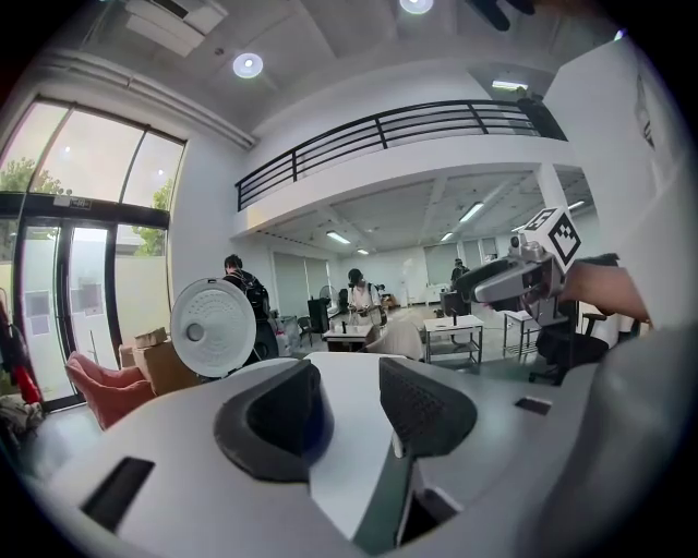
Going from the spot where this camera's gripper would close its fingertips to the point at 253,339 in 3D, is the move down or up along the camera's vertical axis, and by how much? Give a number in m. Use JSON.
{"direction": "down", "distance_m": 0.141}

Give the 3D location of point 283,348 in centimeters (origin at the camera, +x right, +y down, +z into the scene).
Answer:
(-110.2, 126.1, 278.1)

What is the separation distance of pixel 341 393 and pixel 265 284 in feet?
12.007

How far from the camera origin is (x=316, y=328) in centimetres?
464.8

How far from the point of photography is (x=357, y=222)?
388.3cm

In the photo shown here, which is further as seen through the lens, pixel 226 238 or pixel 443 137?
pixel 226 238

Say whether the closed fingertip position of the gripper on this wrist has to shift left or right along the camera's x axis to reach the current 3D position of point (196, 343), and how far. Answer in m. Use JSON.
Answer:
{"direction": "left", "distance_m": 0.367}

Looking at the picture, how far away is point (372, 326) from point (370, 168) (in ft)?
7.123

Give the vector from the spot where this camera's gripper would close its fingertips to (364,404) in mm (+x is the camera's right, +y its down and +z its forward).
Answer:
(65, 377, 371)

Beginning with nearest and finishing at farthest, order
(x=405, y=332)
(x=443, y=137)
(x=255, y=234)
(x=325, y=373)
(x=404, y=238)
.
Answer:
(x=325, y=373) → (x=405, y=332) → (x=443, y=137) → (x=255, y=234) → (x=404, y=238)

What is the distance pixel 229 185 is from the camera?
2883mm

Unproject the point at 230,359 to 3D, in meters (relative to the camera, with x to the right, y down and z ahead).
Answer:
(-0.320, 0.227, 0.388)

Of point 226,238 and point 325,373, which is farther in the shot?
point 226,238

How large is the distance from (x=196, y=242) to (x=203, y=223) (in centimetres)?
38.6

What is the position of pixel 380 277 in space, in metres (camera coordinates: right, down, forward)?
(1.234, -0.066, 5.479)

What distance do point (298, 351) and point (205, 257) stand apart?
2.694 m

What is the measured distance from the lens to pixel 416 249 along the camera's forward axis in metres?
4.912

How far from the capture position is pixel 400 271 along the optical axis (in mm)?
5159

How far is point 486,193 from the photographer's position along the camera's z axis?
2.488 meters

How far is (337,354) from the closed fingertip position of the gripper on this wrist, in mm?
939

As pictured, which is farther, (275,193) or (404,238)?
(404,238)

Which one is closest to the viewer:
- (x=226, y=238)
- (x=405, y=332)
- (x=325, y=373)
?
(x=325, y=373)

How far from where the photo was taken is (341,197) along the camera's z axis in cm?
218.0

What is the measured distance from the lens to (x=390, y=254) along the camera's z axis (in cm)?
520.9

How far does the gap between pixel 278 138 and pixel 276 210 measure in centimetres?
193.7

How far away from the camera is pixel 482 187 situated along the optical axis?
2340 mm

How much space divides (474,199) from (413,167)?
7.559 feet
